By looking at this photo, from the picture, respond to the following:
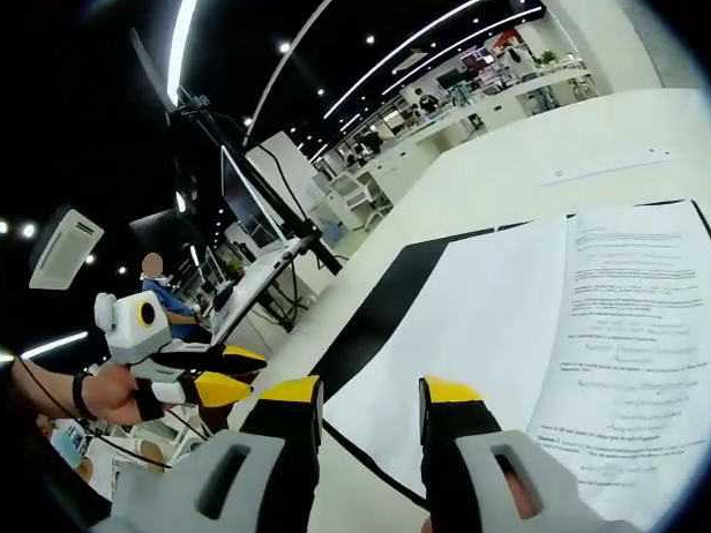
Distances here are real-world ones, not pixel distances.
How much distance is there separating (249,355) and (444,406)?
20.9 cm

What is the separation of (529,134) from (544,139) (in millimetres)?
105

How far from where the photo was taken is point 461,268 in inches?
11.16

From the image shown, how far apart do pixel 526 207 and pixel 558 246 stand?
122 millimetres

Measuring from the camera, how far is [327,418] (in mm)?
228

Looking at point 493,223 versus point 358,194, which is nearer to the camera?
point 493,223

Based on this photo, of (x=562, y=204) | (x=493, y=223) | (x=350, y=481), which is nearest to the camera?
(x=350, y=481)

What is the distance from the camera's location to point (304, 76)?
3.257 m

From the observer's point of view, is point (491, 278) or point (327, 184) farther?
point (327, 184)

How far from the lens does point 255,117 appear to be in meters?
3.200

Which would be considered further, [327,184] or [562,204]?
[327,184]

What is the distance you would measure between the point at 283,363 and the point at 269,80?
12.142 ft

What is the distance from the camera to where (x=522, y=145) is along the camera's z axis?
44.6 cm

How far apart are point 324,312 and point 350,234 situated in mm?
3427

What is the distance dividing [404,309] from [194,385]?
25.0cm

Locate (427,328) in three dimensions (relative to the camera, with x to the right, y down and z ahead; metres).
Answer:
(0.076, 0.065, 0.244)

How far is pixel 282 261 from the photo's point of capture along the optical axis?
434mm

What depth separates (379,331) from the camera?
301 millimetres

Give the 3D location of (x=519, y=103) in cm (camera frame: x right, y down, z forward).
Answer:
(141.4, -146.1, 140.9)

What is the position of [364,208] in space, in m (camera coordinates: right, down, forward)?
(0.121, -0.835, 3.426)

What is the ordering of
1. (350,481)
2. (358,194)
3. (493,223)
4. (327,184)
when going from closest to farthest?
(350,481), (493,223), (358,194), (327,184)

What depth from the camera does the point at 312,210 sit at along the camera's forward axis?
428.0 cm

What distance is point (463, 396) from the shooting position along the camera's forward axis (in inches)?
3.28
